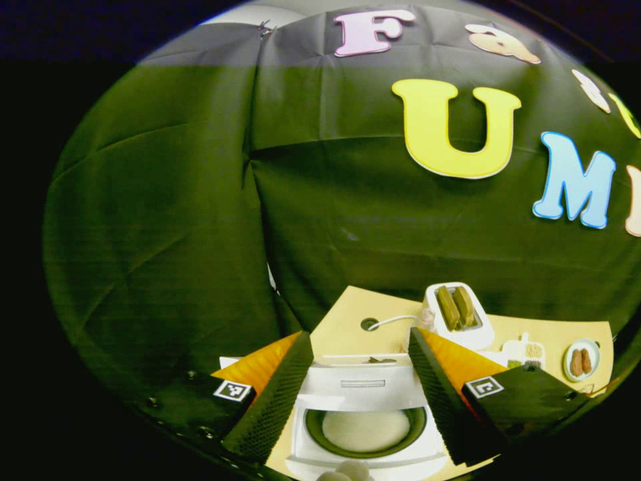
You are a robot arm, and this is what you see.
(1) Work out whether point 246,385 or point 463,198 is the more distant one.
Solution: Point 463,198
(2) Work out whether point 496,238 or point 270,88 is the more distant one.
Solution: Point 270,88
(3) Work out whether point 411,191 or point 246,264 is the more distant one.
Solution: Point 246,264
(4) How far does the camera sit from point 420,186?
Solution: 52 cm
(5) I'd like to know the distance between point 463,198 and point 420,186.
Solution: 13 cm
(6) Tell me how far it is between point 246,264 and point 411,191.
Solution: 66 cm
